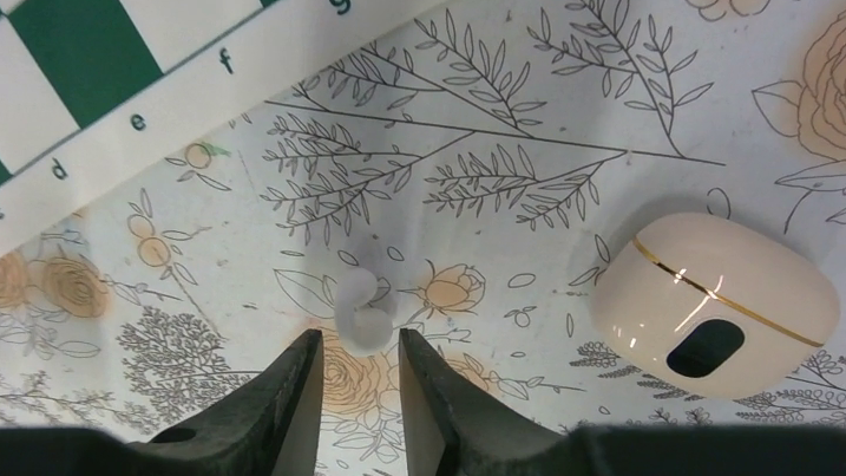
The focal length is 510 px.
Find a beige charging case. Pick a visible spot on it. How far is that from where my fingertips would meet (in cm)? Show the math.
Where the fingertips would meet: at (359, 341), depth ≈ 14.9 cm
Beige charging case: at (716, 308), depth ≈ 12.3 cm
Forward = object depth − fingertip depth = 12.3 − 14.9 = -2.6 cm
Right of the fingertips ≈ 8.7 cm
Down from the fingertips ≈ -1.1 cm
Distance = √(forward² + right² + down²) = √((-2.6)² + 8.7² + (-1.1)²) = 9.1 cm
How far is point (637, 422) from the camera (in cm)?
17.1
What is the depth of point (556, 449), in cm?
3.6
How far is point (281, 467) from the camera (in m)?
0.077
